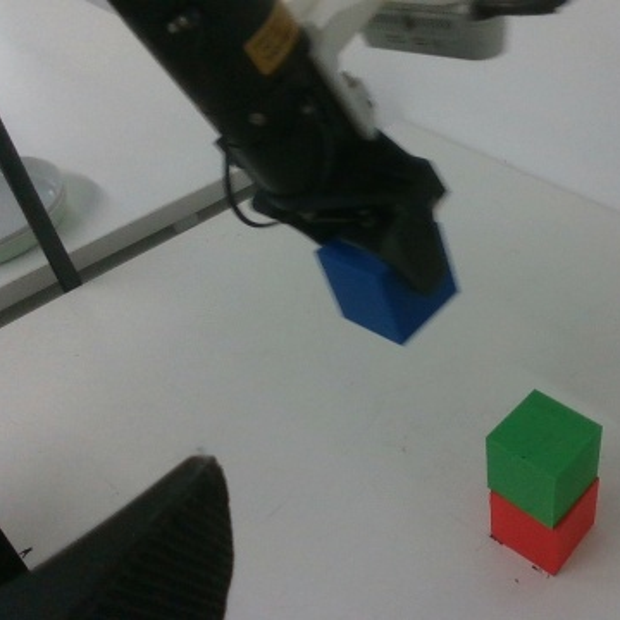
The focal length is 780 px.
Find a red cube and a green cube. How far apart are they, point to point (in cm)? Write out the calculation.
Red cube: pixel (539, 543), depth ≈ 49.1 cm
Green cube: pixel (545, 441), depth ≈ 45.4 cm
Difference in the image plane ≈ 7.0 cm
Depth difference = 49.1 - 45.4 = 3.7 cm
Straight-line distance = √(difference in the image plane² + depth difference²) = √(7.0² + 3.7²) = 7.9 cm
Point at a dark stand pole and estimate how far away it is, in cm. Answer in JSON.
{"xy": [28, 198], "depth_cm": 67.6}
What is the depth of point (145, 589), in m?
0.09
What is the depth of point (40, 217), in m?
0.69
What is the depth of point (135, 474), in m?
0.58
